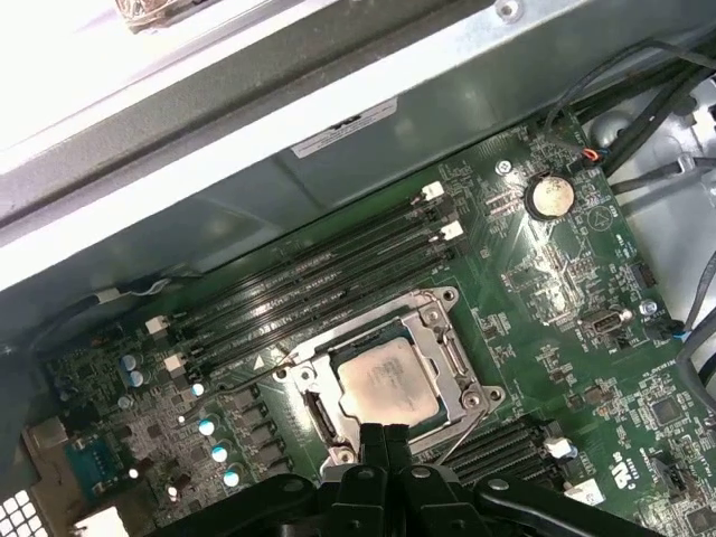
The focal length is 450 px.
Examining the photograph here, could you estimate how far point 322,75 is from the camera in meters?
0.076

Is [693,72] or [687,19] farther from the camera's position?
[693,72]

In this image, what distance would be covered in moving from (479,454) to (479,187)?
0.441ft

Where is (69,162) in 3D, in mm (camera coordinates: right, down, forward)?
(-50, -19, 77)

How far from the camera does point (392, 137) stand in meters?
0.148

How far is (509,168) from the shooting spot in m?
0.220

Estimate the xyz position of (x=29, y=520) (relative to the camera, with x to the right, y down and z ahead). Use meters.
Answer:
(-0.142, 0.108, 0.192)

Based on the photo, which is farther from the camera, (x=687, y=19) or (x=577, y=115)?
(x=577, y=115)

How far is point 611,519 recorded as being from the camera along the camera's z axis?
0.309ft

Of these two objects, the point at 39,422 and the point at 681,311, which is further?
the point at 681,311

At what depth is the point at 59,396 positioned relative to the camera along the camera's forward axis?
226 millimetres

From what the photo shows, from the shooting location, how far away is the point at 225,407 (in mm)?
229

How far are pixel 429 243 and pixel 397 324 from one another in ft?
0.142

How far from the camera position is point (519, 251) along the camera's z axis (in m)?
0.223

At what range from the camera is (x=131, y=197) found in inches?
3.05

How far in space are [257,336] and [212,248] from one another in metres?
0.054
